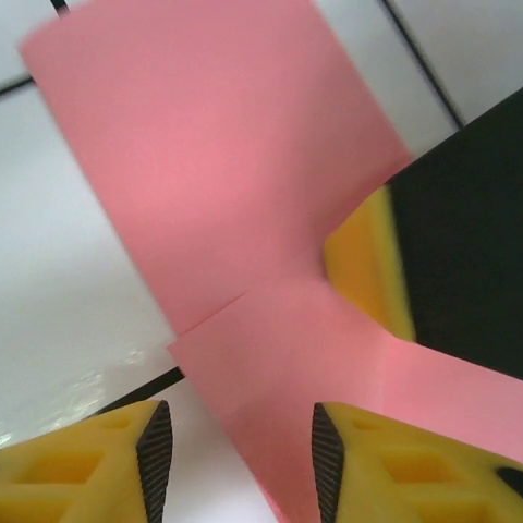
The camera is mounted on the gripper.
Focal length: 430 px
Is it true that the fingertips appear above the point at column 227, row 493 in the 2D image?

Yes.

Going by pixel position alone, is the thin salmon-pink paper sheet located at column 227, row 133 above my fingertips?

Yes.

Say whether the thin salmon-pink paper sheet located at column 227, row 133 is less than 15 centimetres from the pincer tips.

Yes.

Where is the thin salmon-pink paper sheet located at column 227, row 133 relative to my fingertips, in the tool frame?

0.4 centimetres left, 4.9 centimetres up, 7.2 centimetres forward.

